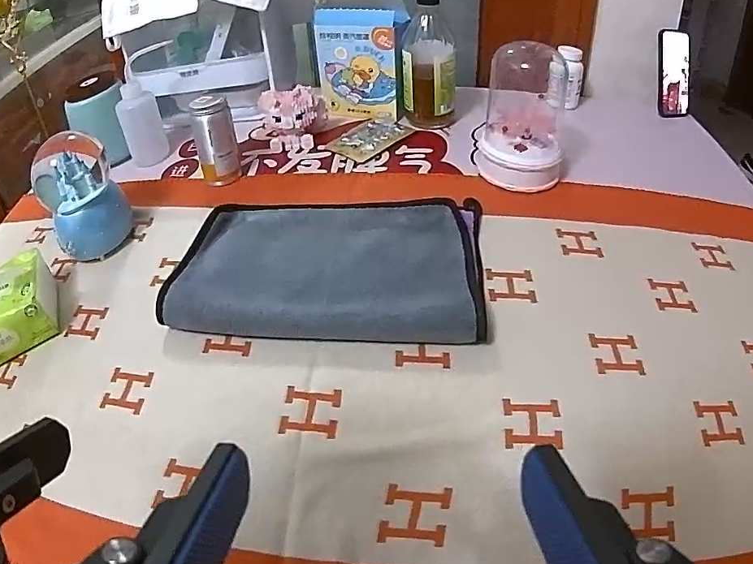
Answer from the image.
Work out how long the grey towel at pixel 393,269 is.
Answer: At its longest, the grey towel at pixel 393,269 measures roughly 303 mm.
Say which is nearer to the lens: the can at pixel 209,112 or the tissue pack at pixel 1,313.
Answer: Of the can at pixel 209,112 and the tissue pack at pixel 1,313, the lower depth value goes to the tissue pack.
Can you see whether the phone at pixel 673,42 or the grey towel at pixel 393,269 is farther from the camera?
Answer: Of the phone at pixel 673,42 and the grey towel at pixel 393,269, the one sitting further away is the phone.
